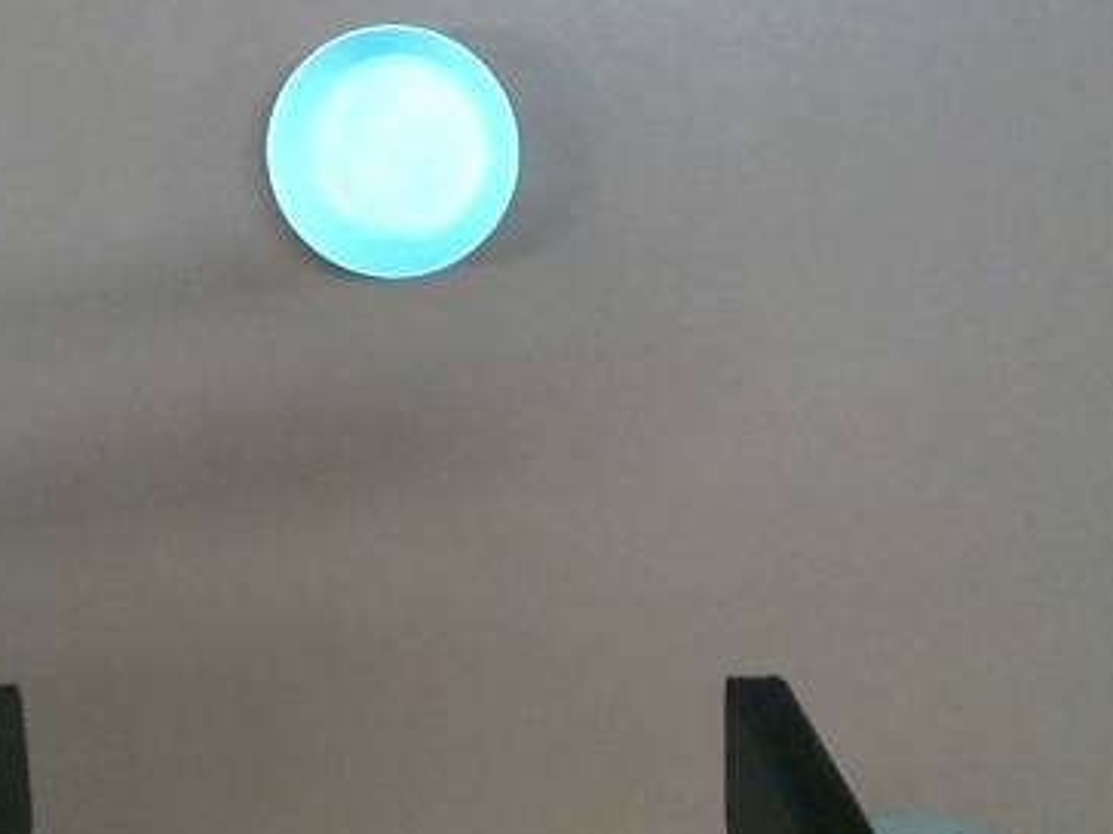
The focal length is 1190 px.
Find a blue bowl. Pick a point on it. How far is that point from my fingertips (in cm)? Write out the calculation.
Where the fingertips would meet: pixel (377, 700), depth ≈ 16.4 cm
Blue bowl: pixel (397, 154), depth ≈ 60.6 cm
Ahead = object depth - fingertip depth = 60.6 - 16.4 = 44.2 cm
Right of the fingertips ≈ -1.9 cm
Down from the fingertips ≈ -11.8 cm
Straight-line distance = √(ahead² + right² + down²) = √(44.2² + (-1.9)² + (-11.8)²) = 45.8 cm
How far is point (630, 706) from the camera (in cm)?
65.3
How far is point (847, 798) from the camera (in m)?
0.118
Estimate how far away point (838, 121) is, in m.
0.598
